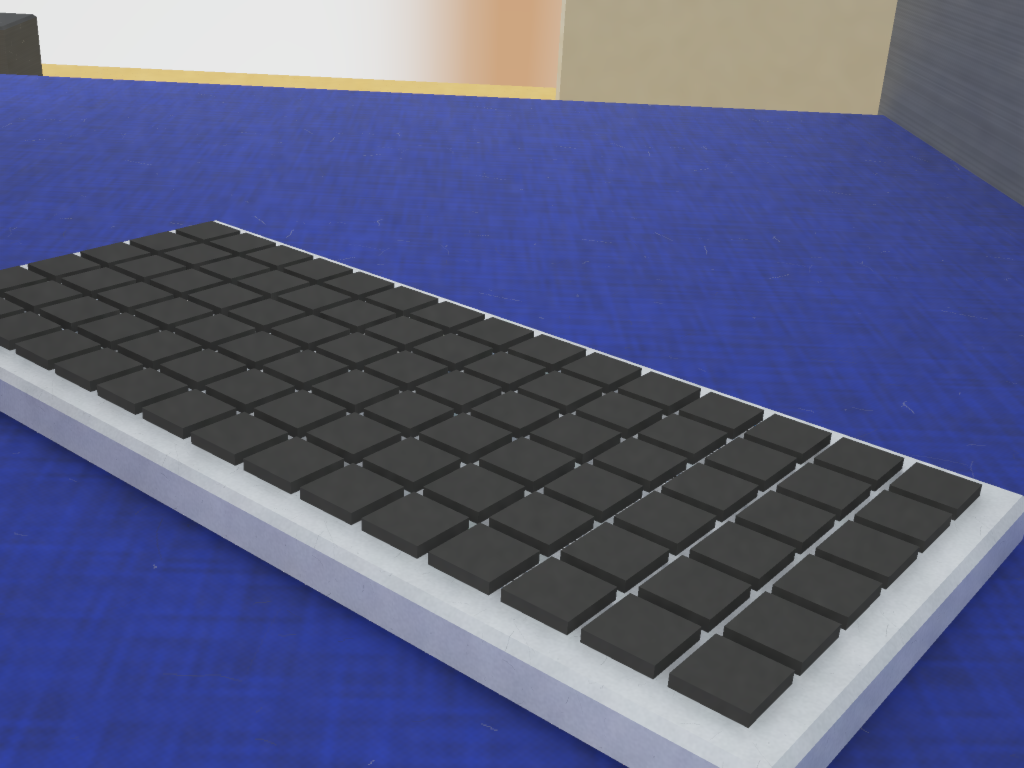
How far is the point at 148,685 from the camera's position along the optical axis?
8.93 inches

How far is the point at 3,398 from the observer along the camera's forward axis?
0.321 meters

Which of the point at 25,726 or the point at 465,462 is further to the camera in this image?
the point at 465,462

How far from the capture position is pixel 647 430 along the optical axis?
0.299m

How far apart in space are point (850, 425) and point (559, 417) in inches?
3.68

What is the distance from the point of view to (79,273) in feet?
1.263

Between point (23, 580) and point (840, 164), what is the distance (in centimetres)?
51.0

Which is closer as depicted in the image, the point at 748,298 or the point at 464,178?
the point at 748,298

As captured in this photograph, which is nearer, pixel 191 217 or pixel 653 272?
pixel 653 272

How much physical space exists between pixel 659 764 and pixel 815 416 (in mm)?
170

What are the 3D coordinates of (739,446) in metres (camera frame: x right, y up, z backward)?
(0.055, -0.015, -0.294)

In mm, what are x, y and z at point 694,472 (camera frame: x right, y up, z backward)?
(42, -20, -280)

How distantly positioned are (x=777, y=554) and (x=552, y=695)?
61mm

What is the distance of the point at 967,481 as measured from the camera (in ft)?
0.930

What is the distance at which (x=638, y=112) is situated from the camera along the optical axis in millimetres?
752

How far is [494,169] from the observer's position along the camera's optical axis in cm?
60.1

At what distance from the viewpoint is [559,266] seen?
46.7 centimetres

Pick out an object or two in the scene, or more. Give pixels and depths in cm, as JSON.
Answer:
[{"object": "keyboard", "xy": [509, 493], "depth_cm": 26.7}]
